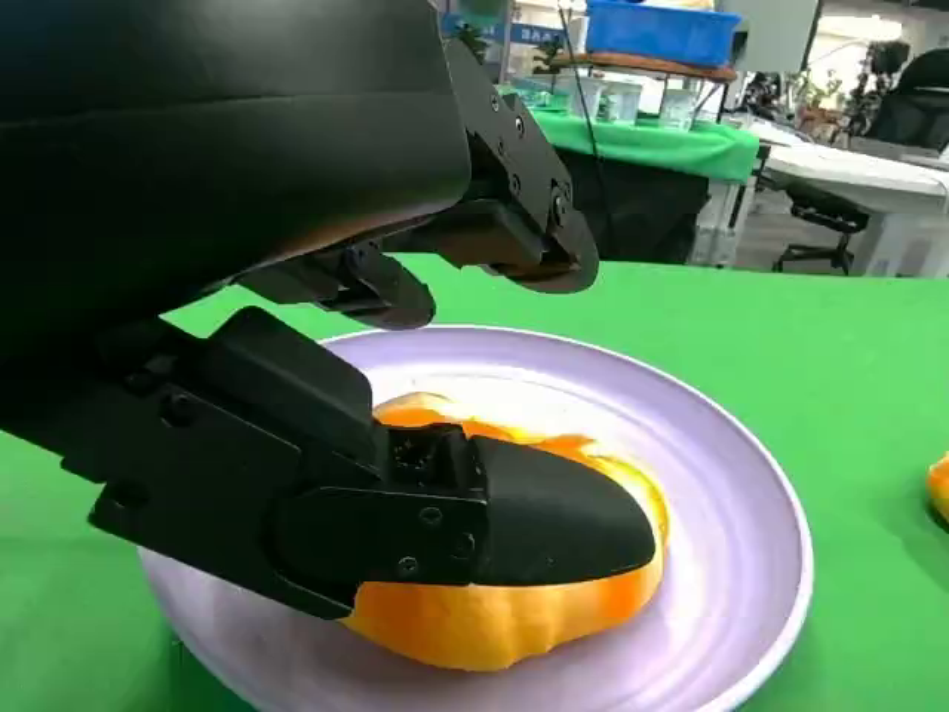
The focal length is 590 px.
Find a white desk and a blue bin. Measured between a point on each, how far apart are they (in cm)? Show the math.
White desk: pixel (866, 178), depth: about 95.7 cm
Blue bin: pixel (660, 28), depth: about 89.9 cm
Difference in the image plane: about 41.9 cm
Depth difference = 95.7 - 89.9 = 5.8 cm
Distance = sqrt(difference in the image plane^2 + depth difference^2) = sqrt(41.9^2 + 5.8^2) = 42.3 cm
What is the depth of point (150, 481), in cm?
7.9
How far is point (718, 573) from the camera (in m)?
0.170
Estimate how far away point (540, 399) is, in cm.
24.9
